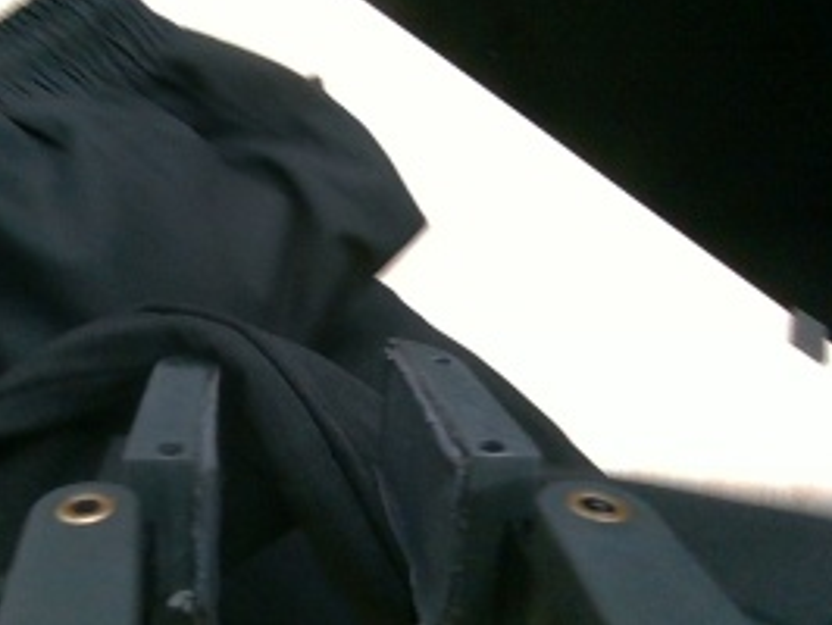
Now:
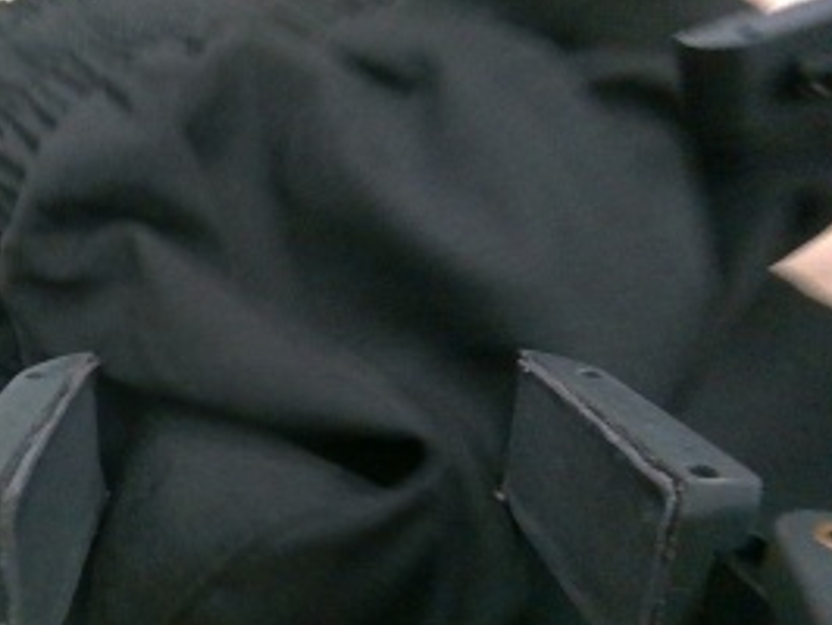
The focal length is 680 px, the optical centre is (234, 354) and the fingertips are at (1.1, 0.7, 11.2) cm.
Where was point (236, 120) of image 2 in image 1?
out of view
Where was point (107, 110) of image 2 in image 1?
out of view
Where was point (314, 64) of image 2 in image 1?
out of view
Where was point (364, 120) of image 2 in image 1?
[9, 162]
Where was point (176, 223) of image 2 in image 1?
out of view
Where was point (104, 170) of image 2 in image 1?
out of view
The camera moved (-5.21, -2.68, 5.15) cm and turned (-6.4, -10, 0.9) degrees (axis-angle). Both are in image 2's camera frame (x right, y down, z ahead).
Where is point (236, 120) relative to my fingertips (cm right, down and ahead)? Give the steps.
Match in image 1: out of view, so can't triangulate
Estimated depth ≈ 11.3 cm
Right of the camera = (x - centre x) × depth / focal length = (236 - 234) × 11.3 / 680 = 0.0 cm
Down from the camera = (y - centre y) × depth / focal length = (120 - 354) × 11.3 / 680 = -3.9 cm
Offset = (right, down, depth) - fingertips = (0.0, -3.9, 11.3) - (1.1, 0.7, 11.2) = (-1.1, -4.6, 0.1) cm
Would closing now pinch that exact spot? no
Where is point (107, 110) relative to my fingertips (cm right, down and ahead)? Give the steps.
Match in image 1: out of view, so can't triangulate
Estimated depth ≈ 10.8 cm
Right of the camera = (x - centre x) × depth / focal length = (107 - 234) × 10.8 / 680 = -2.0 cm
Down from the camera = (y - centre y) × depth / focal length = (110 - 354) × 10.8 / 680 = -3.9 cm
Offset = (right, down, depth) - fingertips = (-2.0, -3.9, 10.8) - (1.1, 0.7, 11.2) = (-3.1, -4.6, -0.4) cm
Would closing now pinch that exact spot? no
